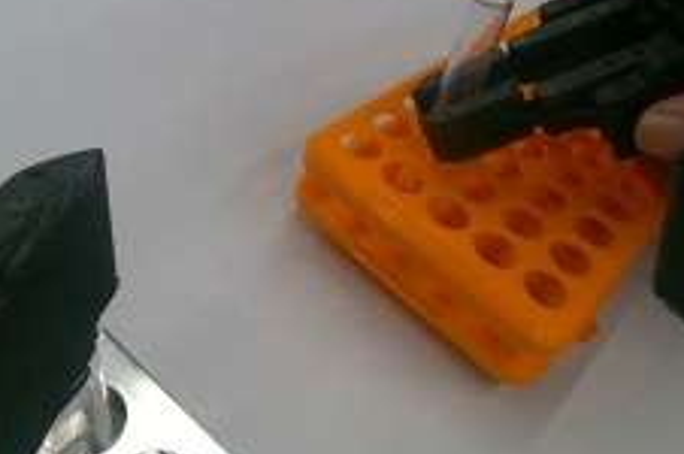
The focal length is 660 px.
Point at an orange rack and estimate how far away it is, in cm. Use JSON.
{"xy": [503, 237], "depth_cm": 25.0}
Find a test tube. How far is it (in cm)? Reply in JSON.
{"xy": [476, 46], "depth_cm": 23.5}
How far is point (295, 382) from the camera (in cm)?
24.3
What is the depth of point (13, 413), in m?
0.071
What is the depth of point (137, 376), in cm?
22.9
